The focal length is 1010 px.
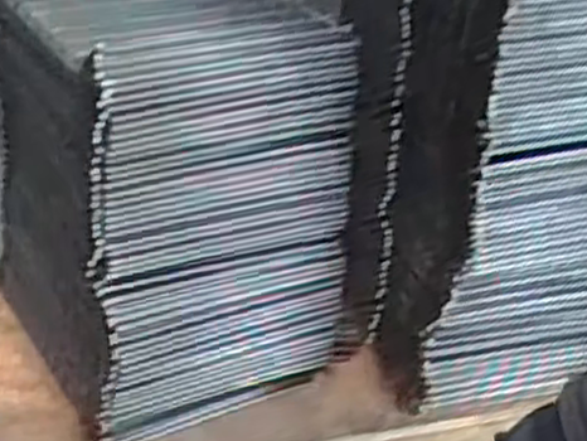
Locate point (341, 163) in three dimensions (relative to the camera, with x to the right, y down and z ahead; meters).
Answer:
(0.034, -0.040, 0.704)

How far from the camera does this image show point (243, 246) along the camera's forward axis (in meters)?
0.690

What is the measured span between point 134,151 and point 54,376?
234 mm

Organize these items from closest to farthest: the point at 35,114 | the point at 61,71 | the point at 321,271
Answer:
the point at 61,71 < the point at 35,114 < the point at 321,271

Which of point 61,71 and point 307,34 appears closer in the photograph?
point 61,71

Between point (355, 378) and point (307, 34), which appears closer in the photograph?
point (307, 34)

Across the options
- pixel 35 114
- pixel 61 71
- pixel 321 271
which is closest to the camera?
pixel 61 71

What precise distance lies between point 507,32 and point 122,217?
0.870 ft

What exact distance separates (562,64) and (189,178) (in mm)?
256

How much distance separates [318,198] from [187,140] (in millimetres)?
117

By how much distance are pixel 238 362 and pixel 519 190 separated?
233 millimetres

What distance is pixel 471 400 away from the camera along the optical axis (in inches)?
31.33

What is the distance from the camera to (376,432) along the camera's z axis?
0.769 metres

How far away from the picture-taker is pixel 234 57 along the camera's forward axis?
0.634 meters

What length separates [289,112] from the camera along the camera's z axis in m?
0.664

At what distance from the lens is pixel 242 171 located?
65.9 cm

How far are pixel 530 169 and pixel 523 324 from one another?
13.8 centimetres

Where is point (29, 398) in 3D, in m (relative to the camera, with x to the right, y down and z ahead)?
(-0.196, 0.133, 0.737)

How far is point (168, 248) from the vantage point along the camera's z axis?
0.655 m

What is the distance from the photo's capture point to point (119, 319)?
65.1 cm

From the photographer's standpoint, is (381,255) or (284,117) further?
(381,255)

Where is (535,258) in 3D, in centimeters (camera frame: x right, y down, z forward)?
(17.9, 2.9, 75.6)

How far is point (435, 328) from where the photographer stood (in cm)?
74.5
